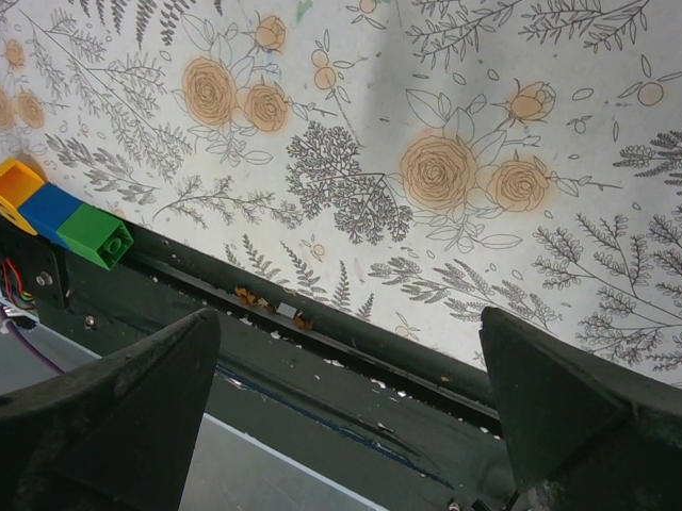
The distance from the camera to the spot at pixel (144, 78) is 298 mm.
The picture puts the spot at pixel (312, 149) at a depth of 267 mm.
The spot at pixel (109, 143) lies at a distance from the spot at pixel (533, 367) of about 330 mm.
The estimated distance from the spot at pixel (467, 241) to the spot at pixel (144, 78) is 227 mm.
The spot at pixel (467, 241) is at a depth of 248 mm.
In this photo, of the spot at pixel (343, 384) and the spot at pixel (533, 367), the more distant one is the spot at pixel (343, 384).
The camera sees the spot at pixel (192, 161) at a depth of 309 mm.
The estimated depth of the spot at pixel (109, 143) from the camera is 335 mm.
